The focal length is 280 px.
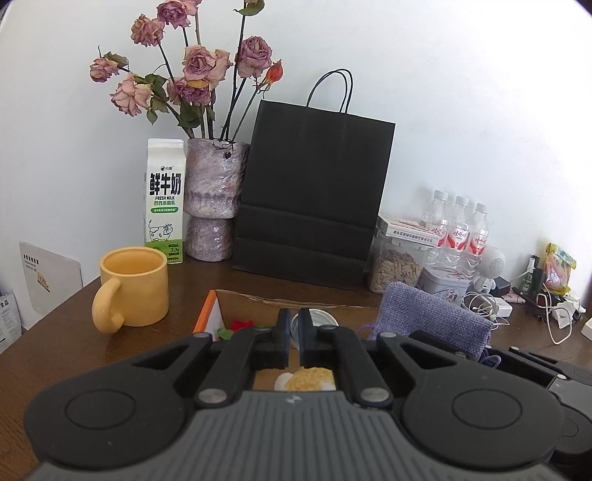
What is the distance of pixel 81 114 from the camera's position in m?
0.552

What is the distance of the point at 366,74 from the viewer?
50.9cm

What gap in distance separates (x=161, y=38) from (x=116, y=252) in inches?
15.95

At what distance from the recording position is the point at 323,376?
21.8 cm

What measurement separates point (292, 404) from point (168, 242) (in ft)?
1.601

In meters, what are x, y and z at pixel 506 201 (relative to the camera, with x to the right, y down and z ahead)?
(0.562, -0.122, 0.567)

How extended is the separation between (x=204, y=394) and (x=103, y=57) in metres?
0.617

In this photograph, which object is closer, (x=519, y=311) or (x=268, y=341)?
(x=268, y=341)

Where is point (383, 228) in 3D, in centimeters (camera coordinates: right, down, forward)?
(15.7, -3.2, 46.9)

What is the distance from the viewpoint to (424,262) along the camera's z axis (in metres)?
0.518

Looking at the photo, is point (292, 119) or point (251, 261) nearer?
point (292, 119)

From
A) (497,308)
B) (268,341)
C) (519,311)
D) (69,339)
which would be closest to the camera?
(268,341)

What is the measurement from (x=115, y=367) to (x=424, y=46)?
0.746 metres

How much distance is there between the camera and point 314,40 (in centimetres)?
49.0

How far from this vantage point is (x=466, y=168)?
21.82 inches

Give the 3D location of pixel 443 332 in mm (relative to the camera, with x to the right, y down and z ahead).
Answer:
(98, 56, 156)

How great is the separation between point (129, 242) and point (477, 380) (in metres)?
0.782

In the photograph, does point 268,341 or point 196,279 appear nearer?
point 268,341

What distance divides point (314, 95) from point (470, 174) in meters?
0.414

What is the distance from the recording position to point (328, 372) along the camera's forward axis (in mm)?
224

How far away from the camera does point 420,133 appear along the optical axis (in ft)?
1.773

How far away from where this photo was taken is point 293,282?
52.6 centimetres

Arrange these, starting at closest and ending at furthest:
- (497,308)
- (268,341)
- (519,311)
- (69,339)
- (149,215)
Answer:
(268,341)
(69,339)
(149,215)
(497,308)
(519,311)
